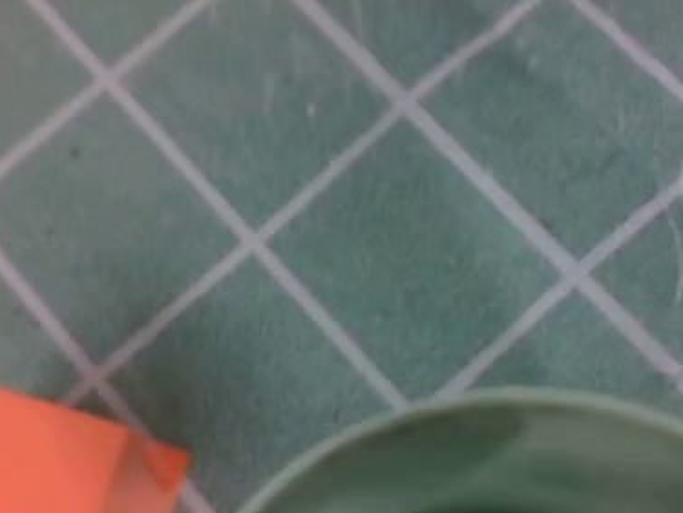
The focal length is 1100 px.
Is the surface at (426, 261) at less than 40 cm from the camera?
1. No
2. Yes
2
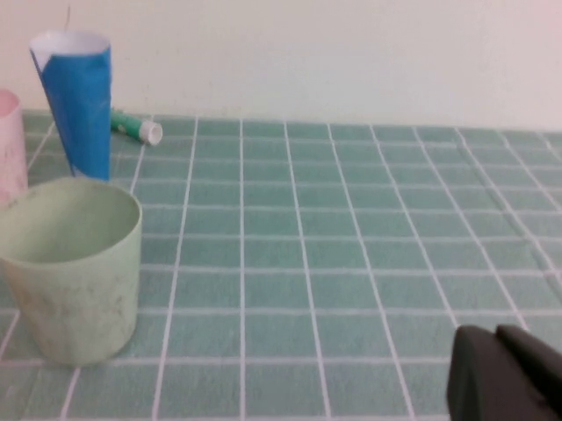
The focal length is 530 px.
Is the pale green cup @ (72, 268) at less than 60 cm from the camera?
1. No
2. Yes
2
